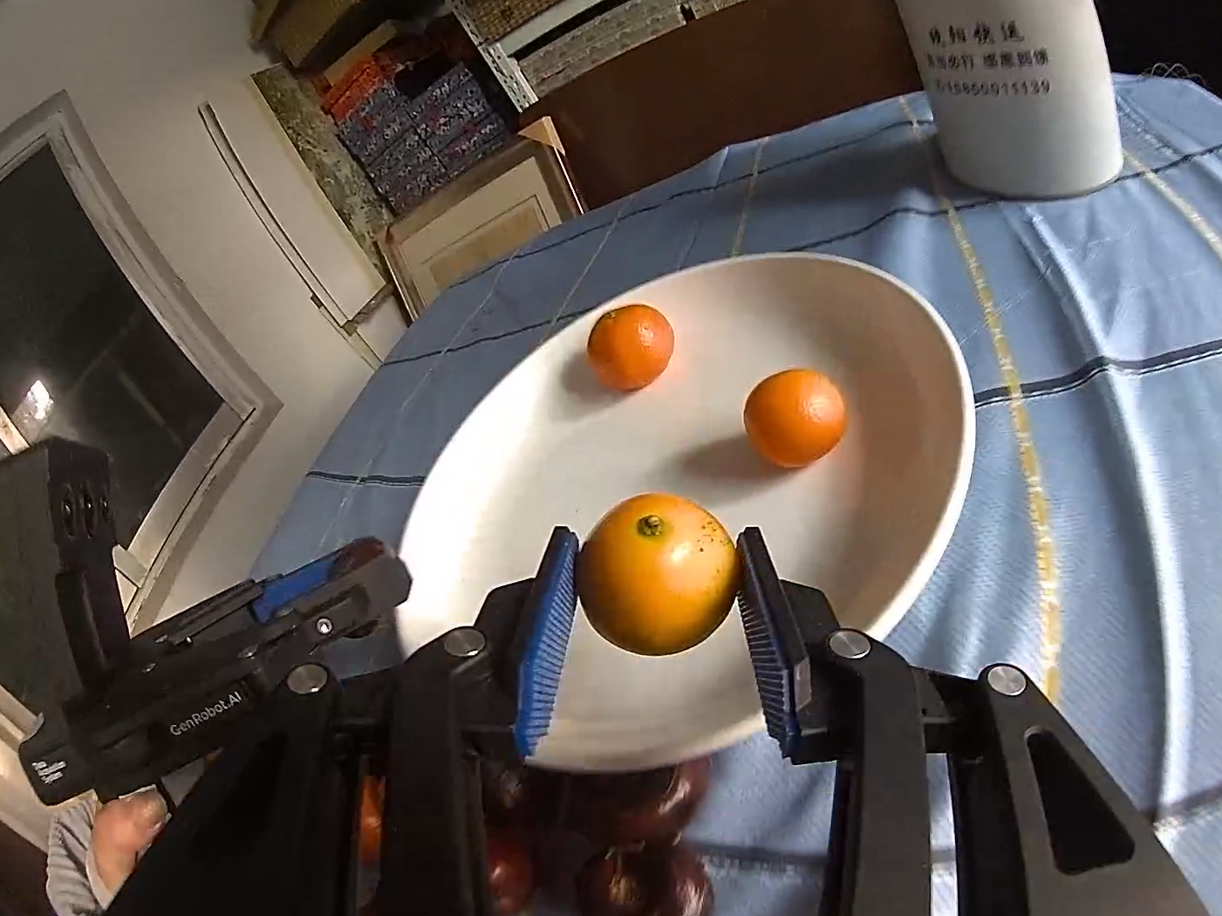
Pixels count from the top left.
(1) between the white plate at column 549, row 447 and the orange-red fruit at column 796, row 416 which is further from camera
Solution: Farther: the white plate
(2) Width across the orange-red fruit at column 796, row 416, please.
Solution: That'd be about 37 mm.
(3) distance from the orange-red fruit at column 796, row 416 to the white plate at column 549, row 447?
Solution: My estimate is 155 mm.
